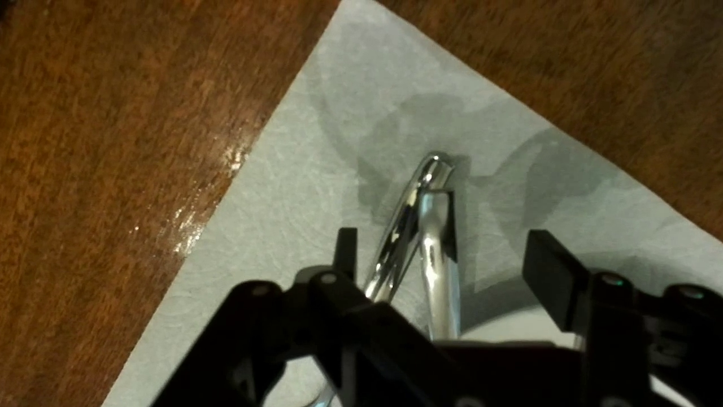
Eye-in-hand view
### I want to know how far the mat at <293, 237> is from the camera. (Unit: millimeters) Answer in JSON.
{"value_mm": 196}

### Length of the straight line joining pixel <444, 279> and the mat at <293, 237>? (Unit: millimeters) Answer in JSON.
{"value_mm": 73}

### Camera distance of pixel <69, 121>? (Unit: millimeters) Answer in JSON.
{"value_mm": 184}

